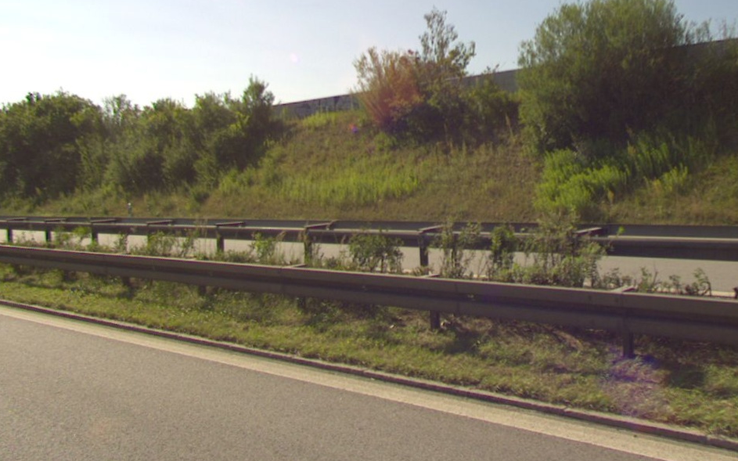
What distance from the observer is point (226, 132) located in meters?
44.7

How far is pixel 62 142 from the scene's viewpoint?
59.2m

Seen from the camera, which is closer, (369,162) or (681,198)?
(681,198)

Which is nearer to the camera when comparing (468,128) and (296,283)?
(296,283)

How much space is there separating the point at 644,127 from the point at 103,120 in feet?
142

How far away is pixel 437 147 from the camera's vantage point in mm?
33329

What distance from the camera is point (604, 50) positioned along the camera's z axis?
90.2 ft

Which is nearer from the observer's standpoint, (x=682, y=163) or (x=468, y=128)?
(x=682, y=163)

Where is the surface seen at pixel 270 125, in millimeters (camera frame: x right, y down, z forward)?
(-5785, -6045, 46287)

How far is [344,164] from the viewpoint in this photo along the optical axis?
121 feet

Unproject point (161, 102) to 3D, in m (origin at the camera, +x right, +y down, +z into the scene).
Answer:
(-14.06, -8.51, 53.60)

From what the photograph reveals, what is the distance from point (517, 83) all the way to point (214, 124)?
1975 cm

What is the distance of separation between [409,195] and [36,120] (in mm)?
41492

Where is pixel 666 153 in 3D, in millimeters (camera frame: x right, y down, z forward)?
(9493, -2370, 24372)

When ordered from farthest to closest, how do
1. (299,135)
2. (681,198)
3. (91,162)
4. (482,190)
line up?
(91,162) > (299,135) > (482,190) > (681,198)

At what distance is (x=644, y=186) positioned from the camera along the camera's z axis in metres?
24.4

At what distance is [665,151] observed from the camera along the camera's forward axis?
2433 centimetres

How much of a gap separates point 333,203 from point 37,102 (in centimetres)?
4038

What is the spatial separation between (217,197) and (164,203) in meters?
5.10

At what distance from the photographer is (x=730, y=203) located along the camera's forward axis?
70.7 feet

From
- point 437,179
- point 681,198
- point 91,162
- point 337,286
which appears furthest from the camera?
point 91,162

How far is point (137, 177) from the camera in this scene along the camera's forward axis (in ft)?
159

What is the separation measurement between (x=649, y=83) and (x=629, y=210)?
5.89 meters
